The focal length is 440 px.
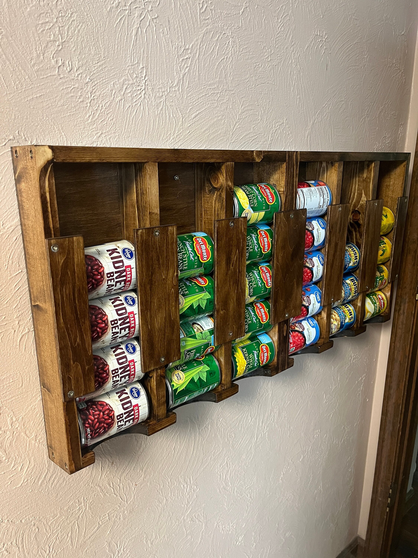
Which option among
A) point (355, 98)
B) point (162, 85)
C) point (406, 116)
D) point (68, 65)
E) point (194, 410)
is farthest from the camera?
point (406, 116)

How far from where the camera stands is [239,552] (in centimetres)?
129

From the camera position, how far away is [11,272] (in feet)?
2.31

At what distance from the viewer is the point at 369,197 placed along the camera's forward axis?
4.14 ft

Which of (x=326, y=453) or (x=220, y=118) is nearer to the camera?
(x=220, y=118)

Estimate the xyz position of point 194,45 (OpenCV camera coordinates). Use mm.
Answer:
(-29, -459, 859)

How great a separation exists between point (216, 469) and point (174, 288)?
619mm

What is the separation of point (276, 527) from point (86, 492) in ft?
2.63

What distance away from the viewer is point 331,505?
5.50 feet

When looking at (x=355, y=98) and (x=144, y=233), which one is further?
(x=355, y=98)

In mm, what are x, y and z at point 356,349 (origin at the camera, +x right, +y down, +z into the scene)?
(541, 258, 1601)

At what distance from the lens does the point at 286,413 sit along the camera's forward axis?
4.43 ft

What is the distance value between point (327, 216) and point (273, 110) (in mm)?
295

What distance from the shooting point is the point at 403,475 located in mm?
1798

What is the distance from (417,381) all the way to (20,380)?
4.95 ft

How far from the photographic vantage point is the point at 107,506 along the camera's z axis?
92 centimetres

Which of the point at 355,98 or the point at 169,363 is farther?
the point at 355,98

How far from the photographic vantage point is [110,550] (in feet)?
3.12

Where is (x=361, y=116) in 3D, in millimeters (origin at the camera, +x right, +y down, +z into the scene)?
(462, -490, 1318)

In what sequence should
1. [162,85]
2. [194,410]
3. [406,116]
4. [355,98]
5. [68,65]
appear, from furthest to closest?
1. [406,116]
2. [355,98]
3. [194,410]
4. [162,85]
5. [68,65]

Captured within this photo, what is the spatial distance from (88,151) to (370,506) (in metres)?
1.86

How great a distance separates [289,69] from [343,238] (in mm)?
446

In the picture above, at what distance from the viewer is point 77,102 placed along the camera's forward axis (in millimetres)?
726
